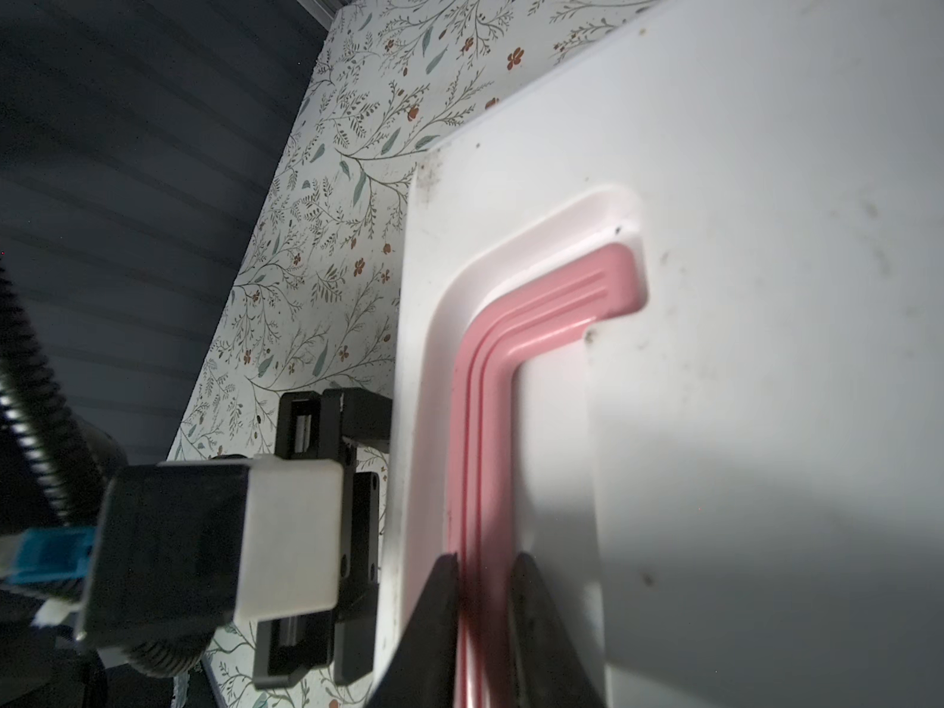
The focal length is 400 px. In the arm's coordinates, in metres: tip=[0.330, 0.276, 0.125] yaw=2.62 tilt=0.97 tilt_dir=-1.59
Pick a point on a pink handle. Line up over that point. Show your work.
Pink handle: at (492, 402)
Where the gripper would land: (481, 577)
Offset right in the image ≈ 0.003 m
Offset up in the image ≈ 0.039 m
Image right, in the arm's axes = (cos(yaw), sin(yaw)) = (cos(2.62), sin(2.62)) = (-0.867, 0.498)
Image up, in the arm's axes = (-sin(yaw), cos(yaw)) = (-0.498, -0.867)
Move = offset right * image right + offset up * image up = 0.003 * (-0.867, 0.498) + 0.039 * (-0.498, -0.867) = (-0.022, -0.032) m
New position = tip + move = (0.330, 0.276) + (-0.022, -0.032) = (0.308, 0.244) m
Distance to move = sqrt((-0.022)^2 + (-0.032)^2) = 0.039 m
Lined up to begin with (within 0.02 m)? 0.039 >= 0.02, so no
